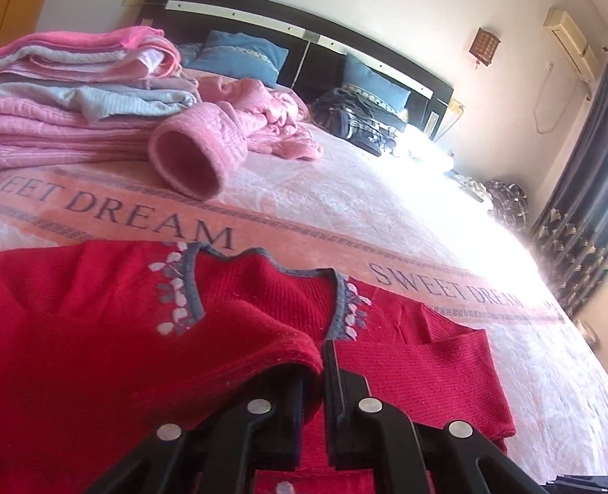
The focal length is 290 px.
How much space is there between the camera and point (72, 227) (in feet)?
0.74

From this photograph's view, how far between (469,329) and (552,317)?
0.49 meters

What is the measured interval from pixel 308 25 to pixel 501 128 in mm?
1630

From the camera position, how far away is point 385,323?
27.3cm

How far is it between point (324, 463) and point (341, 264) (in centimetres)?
23.6

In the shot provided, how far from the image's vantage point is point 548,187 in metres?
2.05

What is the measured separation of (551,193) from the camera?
2010 mm

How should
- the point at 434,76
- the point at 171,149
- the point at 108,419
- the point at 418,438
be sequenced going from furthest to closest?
the point at 434,76
the point at 171,149
the point at 108,419
the point at 418,438

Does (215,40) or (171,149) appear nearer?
(171,149)

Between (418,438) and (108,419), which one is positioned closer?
(418,438)

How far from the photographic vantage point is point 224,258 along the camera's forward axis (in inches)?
10.52

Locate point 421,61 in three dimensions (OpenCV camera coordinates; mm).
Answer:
(723, -1201, 1472)

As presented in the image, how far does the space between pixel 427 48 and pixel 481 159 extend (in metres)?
0.98

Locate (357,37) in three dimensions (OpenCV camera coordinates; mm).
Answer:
(294, -1213, 1338)

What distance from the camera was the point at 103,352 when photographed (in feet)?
0.48

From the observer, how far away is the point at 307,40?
1.30 metres

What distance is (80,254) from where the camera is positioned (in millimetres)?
196

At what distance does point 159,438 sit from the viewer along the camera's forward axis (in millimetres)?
58

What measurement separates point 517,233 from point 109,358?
8.800 ft

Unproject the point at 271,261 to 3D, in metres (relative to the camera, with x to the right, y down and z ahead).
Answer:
(-0.031, 0.013, 0.274)

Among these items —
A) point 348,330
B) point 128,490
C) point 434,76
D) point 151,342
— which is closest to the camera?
point 128,490

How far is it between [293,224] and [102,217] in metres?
0.24

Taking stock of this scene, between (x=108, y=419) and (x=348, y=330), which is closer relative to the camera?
(x=108, y=419)
